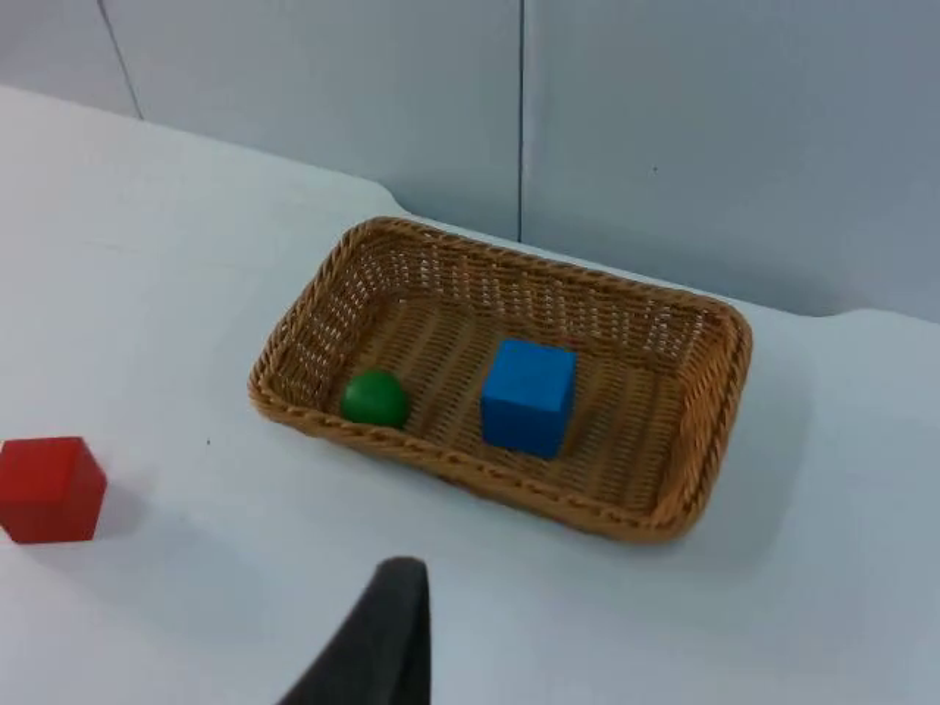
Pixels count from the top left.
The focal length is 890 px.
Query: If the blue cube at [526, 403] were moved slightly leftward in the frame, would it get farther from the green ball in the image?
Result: no
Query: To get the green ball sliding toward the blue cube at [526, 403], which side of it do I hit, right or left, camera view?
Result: left
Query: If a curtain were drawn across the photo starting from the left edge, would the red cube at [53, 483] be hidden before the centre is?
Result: yes
